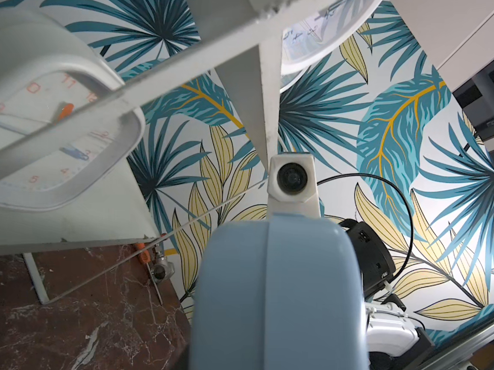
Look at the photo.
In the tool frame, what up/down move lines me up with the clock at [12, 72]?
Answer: 0.076 m up
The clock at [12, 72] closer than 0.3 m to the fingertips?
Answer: yes
